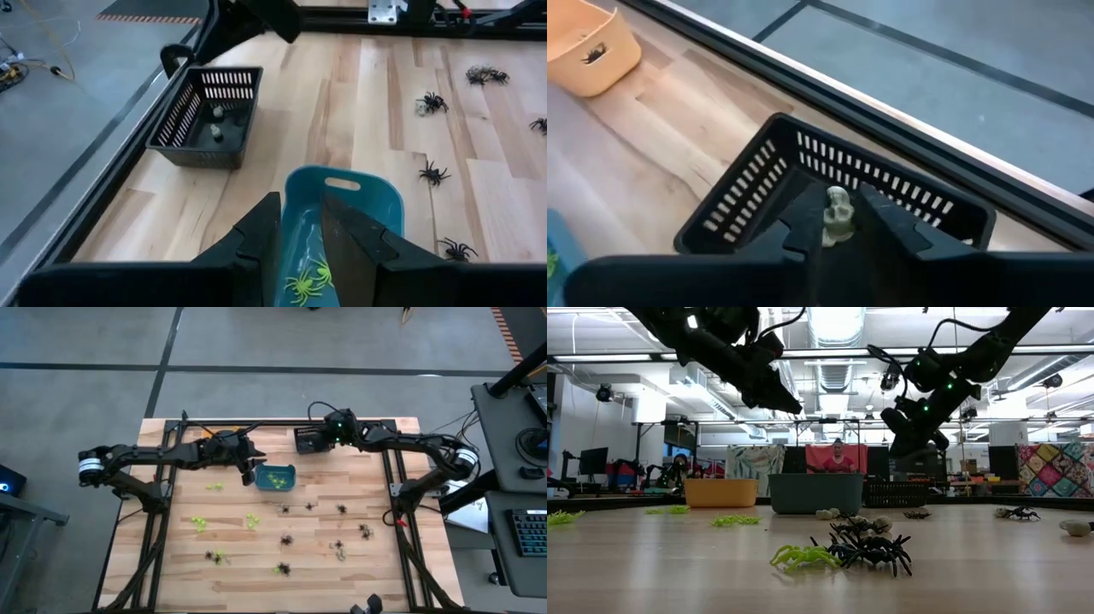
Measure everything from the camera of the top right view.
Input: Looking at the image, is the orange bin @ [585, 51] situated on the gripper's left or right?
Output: My answer: left.
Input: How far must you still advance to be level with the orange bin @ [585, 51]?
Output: 0.194 metres.
